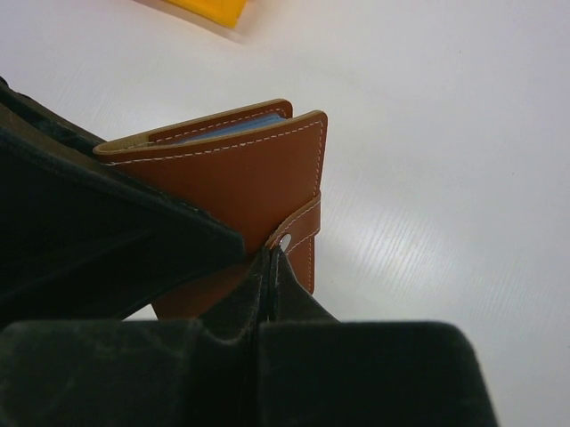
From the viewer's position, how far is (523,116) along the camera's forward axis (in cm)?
37.1

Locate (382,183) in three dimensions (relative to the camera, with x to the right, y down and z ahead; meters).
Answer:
(0.099, -0.033, 0.366)

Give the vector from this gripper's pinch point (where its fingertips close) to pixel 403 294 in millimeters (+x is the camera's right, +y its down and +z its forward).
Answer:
(124, 62, 207)

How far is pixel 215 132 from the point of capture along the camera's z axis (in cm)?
11.9

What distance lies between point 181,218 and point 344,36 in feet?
1.14

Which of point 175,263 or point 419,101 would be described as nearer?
point 175,263

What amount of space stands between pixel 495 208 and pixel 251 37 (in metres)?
0.32

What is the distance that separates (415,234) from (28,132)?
343 millimetres

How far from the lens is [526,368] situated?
1.145 ft

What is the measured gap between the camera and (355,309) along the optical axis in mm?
355

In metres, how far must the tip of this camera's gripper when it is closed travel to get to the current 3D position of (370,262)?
0.23

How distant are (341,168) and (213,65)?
17.8 cm

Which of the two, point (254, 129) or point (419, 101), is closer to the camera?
point (254, 129)

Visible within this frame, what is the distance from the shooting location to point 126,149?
10.0 cm

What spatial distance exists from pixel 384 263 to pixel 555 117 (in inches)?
9.60

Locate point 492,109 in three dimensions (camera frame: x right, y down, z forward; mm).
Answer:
(220, -114, 372)

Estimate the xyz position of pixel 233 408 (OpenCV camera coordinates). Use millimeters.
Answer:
(-9, 34, 60)

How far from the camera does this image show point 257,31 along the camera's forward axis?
38.0 centimetres

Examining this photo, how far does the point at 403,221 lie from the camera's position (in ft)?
1.19

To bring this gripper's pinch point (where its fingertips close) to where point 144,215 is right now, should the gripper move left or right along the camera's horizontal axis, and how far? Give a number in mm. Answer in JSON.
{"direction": "left", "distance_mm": 37}

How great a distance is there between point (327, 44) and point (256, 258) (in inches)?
12.66

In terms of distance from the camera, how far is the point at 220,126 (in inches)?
4.75

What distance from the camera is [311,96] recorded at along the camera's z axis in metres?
0.37

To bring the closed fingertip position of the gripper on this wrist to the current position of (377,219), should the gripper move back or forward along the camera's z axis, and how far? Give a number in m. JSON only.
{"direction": "forward", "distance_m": 0.214}

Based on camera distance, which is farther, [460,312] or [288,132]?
[460,312]
